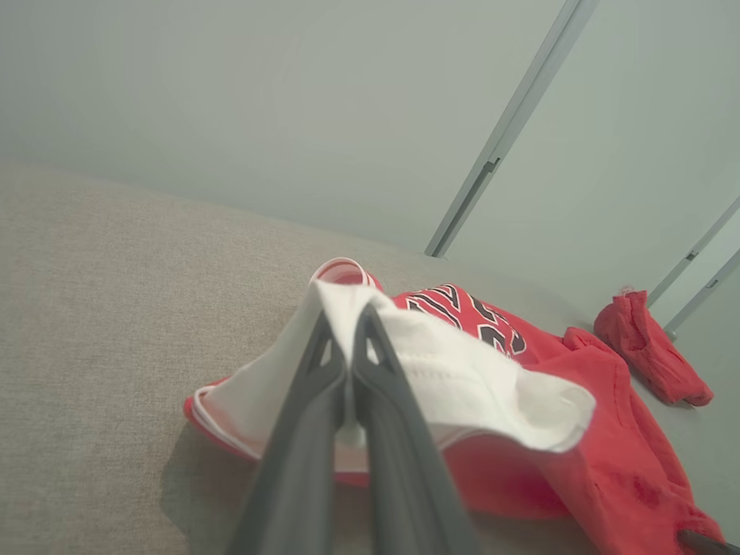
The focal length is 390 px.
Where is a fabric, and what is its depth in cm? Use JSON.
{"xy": [628, 329], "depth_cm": 50.9}
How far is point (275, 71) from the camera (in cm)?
61.2
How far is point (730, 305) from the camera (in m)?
1.140
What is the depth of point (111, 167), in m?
0.624
